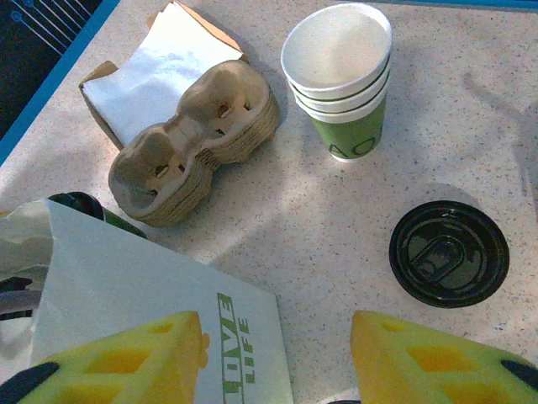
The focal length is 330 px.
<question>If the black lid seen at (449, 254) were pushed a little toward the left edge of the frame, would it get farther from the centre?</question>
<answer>no</answer>
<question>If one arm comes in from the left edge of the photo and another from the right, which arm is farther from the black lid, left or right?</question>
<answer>left</answer>
